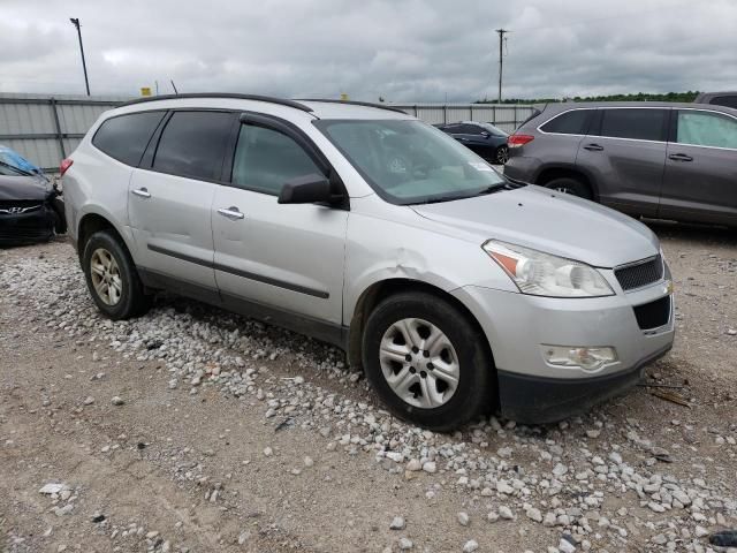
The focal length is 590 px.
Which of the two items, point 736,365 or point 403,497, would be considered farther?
point 736,365

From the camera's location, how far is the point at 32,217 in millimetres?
7895

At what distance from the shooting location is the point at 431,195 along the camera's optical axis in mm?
3500

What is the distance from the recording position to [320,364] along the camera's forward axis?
13.3 feet

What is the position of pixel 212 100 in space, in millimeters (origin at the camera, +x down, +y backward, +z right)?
(-1279, -4273, -1136)

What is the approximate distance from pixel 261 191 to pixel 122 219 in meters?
1.49

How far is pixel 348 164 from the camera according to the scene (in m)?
3.45

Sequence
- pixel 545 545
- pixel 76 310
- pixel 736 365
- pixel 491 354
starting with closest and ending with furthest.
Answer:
1. pixel 545 545
2. pixel 491 354
3. pixel 736 365
4. pixel 76 310

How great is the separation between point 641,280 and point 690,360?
144 centimetres

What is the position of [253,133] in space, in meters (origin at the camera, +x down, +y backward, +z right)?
(-0.96, -3.92, -0.77)

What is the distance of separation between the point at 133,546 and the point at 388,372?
149cm

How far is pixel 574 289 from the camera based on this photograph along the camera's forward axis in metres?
2.79

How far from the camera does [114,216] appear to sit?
182 inches

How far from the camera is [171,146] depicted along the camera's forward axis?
4.39 meters

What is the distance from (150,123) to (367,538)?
11.9ft

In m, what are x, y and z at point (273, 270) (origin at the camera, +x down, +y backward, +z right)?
(-0.04, -3.66, -0.59)

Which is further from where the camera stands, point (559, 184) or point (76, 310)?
point (559, 184)

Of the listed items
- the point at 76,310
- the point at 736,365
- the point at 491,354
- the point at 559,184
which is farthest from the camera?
the point at 559,184

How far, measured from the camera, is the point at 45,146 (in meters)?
16.5

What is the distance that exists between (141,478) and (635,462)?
8.14 ft

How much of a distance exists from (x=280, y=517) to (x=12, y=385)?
7.90 feet

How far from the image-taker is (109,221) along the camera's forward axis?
470 cm

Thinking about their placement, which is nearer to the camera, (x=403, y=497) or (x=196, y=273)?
(x=403, y=497)
